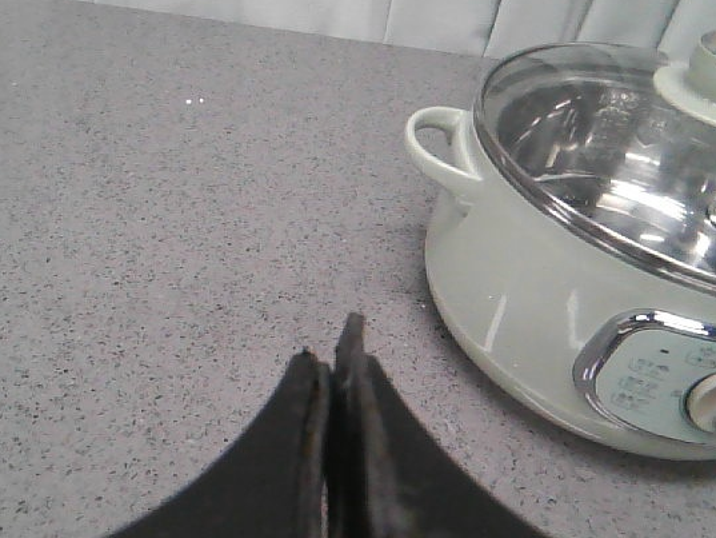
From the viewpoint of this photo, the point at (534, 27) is 71.8 cm away.
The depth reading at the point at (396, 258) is 46.6 cm.
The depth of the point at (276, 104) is 60.1 cm.
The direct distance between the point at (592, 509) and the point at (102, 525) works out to 24.2 cm.
